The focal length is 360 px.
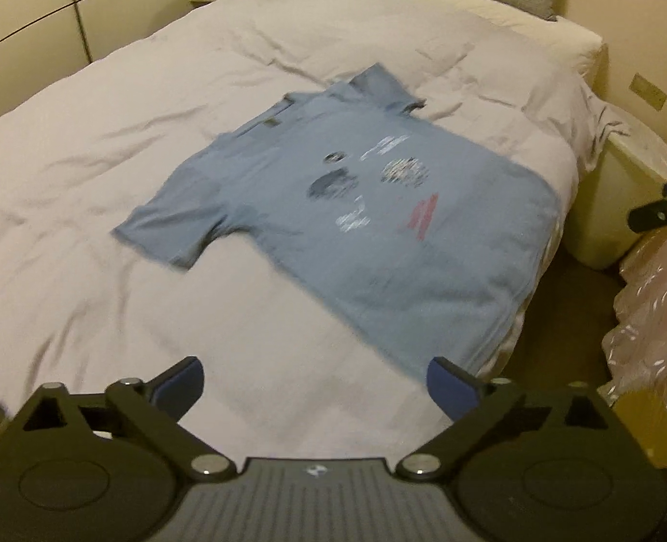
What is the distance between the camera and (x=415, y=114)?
2.221 feet

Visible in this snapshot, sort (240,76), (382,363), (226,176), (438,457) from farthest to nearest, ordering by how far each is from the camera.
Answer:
1. (240,76)
2. (226,176)
3. (382,363)
4. (438,457)

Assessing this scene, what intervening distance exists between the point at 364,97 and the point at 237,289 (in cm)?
51.6

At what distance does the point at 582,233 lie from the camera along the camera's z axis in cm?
105.5

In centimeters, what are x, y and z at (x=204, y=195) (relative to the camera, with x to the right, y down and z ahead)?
(-18.9, -11.2, 49.4)

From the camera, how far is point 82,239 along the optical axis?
17.24 inches

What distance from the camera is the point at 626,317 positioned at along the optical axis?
88.9 cm

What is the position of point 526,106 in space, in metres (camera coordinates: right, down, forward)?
(0.479, -0.407, 0.722)

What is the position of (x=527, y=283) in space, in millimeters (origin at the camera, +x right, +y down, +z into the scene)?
(272, 16, 447)

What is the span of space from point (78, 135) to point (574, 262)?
5.172 ft

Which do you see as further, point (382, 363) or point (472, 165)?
point (472, 165)

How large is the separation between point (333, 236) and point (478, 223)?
0.664 feet

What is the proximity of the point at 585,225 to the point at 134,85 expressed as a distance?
56.78 inches

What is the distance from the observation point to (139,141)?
563 mm

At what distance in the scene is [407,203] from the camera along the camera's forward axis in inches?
18.53

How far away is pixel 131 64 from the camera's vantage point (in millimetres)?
765

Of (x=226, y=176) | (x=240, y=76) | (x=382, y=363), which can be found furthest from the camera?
(x=240, y=76)

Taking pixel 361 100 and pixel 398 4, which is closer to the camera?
pixel 361 100

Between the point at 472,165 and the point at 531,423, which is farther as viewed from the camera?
the point at 472,165

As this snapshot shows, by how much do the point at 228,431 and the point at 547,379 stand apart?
3.140 ft

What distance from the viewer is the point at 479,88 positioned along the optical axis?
761 millimetres

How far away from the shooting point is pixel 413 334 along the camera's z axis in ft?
1.202

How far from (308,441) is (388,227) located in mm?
269
